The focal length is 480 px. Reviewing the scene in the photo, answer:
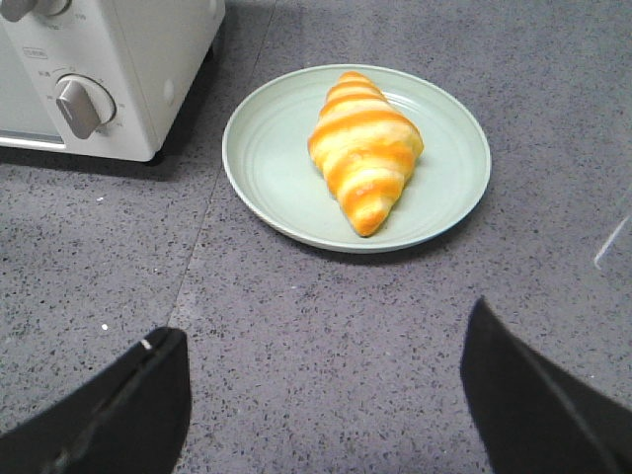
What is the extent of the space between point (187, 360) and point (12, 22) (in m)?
0.25

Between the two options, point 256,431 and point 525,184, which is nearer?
point 256,431

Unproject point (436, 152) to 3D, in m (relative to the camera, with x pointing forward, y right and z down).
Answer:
(0.378, 0.092, -0.058)

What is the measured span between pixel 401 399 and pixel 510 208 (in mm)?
167

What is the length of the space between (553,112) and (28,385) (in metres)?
0.44

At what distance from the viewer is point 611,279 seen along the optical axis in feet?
1.03

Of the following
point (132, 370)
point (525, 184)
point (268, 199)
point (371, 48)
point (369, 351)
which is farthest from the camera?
point (371, 48)

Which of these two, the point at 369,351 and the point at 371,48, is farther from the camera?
the point at 371,48

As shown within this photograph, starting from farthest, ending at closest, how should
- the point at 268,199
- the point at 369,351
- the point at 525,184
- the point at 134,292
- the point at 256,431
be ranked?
the point at 525,184 → the point at 268,199 → the point at 134,292 → the point at 369,351 → the point at 256,431

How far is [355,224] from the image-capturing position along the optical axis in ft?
1.06

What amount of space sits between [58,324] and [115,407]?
0.797 ft

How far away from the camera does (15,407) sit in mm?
259

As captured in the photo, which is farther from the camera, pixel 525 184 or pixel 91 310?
pixel 525 184

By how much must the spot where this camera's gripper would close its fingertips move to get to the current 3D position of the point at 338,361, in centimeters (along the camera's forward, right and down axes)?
(15.9, 1.0, 4.5)

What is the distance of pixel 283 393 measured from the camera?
265 millimetres

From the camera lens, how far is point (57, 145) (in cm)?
33.5

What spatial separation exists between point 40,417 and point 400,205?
29.0cm

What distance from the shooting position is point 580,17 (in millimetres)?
527

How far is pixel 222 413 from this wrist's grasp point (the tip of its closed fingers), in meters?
0.17

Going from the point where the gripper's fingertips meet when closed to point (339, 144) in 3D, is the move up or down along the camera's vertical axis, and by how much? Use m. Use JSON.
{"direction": "up", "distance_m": 0.089}

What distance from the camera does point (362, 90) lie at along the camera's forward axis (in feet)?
1.20

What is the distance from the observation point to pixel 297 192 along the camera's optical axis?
0.35m

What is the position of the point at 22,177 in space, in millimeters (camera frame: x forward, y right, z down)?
(365, -222, -37)

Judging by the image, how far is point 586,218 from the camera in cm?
34.7

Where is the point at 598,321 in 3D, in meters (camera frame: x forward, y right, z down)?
(0.296, 0.170, 0.058)

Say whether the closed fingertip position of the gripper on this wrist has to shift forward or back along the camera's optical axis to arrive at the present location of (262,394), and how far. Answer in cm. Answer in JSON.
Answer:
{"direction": "forward", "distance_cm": 14.8}

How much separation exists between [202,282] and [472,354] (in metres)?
0.23
